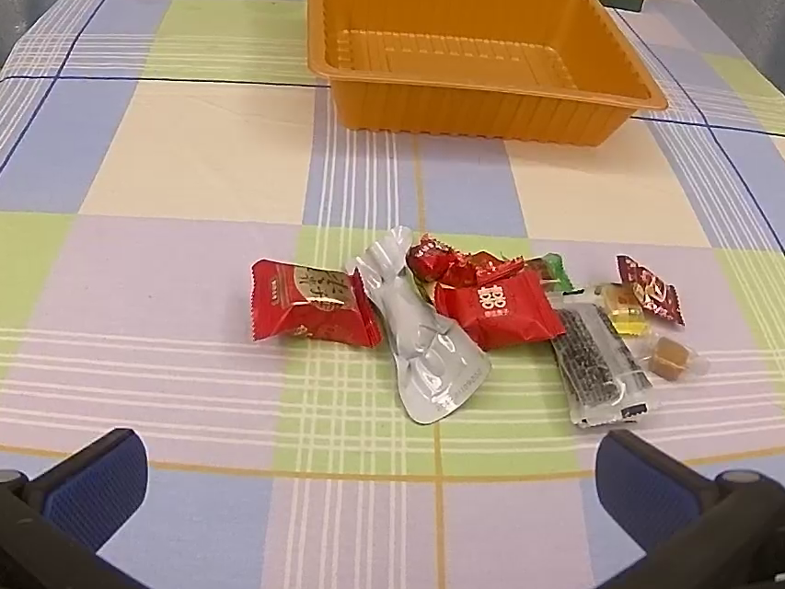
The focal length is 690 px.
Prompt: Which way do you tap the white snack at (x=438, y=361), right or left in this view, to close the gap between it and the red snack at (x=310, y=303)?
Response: Left.

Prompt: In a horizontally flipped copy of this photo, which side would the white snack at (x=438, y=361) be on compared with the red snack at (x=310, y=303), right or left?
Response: Left.

